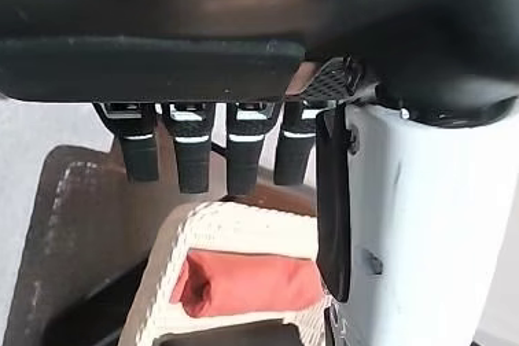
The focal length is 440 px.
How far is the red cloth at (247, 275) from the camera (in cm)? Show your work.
Physical size ≈ 5.9 cm
Endpoints: (247, 254), (247, 312)
Size in pixels = 312 - 254 = 58 px
Depth = focal length × physical size / size in pixels = 440 × 5.9 / 58 = 44.8 cm
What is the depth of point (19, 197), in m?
0.620
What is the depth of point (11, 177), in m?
0.607
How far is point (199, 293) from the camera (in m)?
0.417
